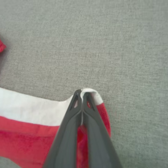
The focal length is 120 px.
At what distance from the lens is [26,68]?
153 millimetres

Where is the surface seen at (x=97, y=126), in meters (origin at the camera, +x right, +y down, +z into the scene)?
(0.008, 0.025, 0.069)

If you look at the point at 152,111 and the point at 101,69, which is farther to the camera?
the point at 101,69

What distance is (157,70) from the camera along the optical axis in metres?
0.117

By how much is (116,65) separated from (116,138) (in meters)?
0.073

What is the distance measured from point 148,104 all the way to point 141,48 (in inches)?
2.37

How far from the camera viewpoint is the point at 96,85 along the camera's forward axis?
125 millimetres

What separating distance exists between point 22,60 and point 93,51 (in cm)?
10.1

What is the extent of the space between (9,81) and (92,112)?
5.25 inches

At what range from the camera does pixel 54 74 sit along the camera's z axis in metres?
0.140

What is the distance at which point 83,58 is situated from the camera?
139 mm

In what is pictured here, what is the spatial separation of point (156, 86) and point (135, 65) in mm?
28

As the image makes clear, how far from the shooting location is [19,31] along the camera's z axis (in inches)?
7.26

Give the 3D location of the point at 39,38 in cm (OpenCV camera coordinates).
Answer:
(-6.6, -6.7, 16.6)

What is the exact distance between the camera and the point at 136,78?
119 mm

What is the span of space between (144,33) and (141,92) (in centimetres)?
7.0

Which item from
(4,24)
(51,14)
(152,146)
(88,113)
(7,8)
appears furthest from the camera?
(7,8)

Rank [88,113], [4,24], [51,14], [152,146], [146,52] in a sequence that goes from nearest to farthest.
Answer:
[88,113] → [152,146] → [146,52] → [51,14] → [4,24]

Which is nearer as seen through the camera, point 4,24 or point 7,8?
point 4,24

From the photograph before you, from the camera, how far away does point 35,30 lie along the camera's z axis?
0.175 metres

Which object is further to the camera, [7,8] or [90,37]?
[7,8]

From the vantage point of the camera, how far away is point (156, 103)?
0.108 m

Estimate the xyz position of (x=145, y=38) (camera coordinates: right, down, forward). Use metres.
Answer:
(0.069, -0.051, 0.131)
